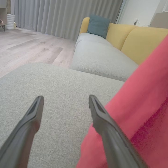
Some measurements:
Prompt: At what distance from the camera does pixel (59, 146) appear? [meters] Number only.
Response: 0.195

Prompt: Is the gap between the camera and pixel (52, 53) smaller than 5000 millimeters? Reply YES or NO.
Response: YES

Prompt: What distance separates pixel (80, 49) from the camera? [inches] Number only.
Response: 41.5

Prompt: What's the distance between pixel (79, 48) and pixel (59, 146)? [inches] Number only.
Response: 41.2

